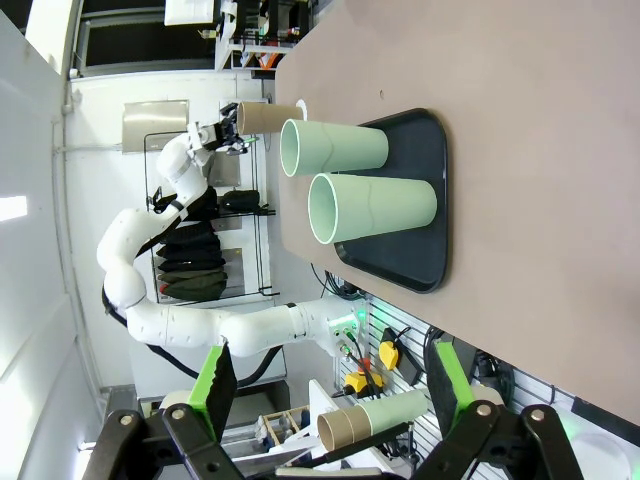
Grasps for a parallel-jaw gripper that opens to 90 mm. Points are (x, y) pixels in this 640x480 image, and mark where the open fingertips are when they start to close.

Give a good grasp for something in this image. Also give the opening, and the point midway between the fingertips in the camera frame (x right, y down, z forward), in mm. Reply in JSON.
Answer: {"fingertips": [[417, 298], [418, 273]], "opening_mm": 39, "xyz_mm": [144, 55, 531]}

